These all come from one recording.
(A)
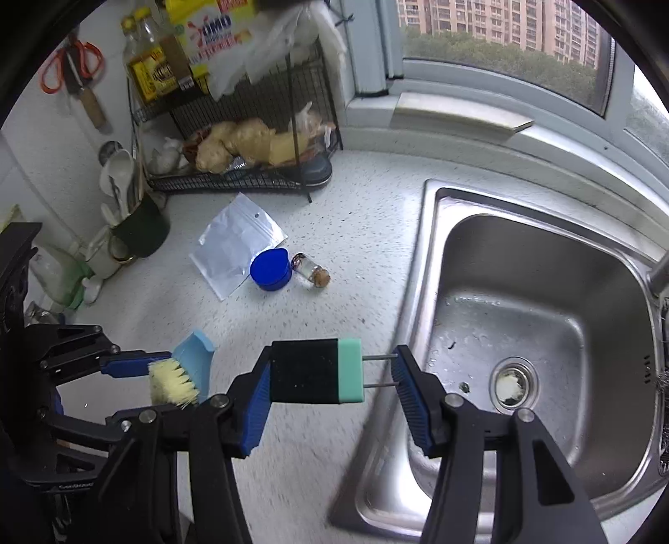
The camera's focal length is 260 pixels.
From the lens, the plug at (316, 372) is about 10.0 cm away.
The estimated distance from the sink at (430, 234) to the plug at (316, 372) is 23.1 cm.
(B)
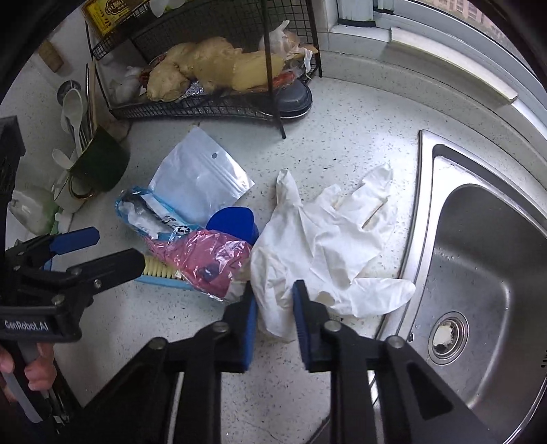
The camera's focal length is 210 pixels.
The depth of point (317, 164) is 19.4 cm.
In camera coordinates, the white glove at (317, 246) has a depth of 13.8 cm.
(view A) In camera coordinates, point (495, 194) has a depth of 29.7 cm.
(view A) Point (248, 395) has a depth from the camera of 8.1 cm.
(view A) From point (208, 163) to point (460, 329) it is 48.4 cm.
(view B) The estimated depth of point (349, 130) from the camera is 20.0 cm.
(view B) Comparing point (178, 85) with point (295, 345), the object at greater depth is point (178, 85).
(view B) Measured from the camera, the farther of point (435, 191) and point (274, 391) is point (435, 191).
